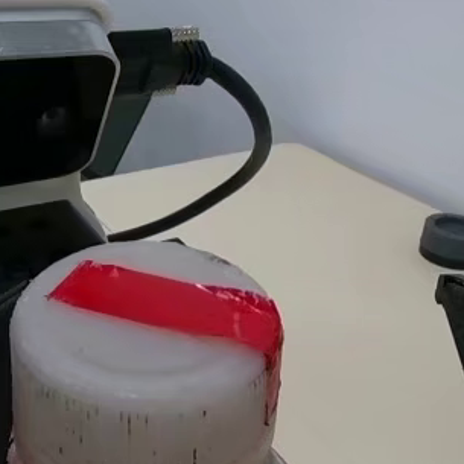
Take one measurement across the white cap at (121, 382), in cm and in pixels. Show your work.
True size ~ 3.5 cm
Endpoints: (14, 386), (268, 377)
Size in the image = sqrt((268 - 14)**2 + (386 - 377)**2) = 254 px
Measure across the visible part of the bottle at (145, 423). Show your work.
True size ~ 3.6 cm
Endpoints: (14, 423), (274, 423)
Size in the image = 274 - 14 = 260 px
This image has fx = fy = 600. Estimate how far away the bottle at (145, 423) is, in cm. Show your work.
Depth = focal length * true size / size in the image = 600 * 3.6 / 260 = 8.3 cm
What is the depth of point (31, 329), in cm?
8.2
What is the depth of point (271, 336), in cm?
8.3
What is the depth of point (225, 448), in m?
0.078
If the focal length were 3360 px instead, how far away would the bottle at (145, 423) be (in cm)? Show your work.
Depth = focal length * true size / size in the image = 3360 * 3.6 / 260 = 46.5 cm
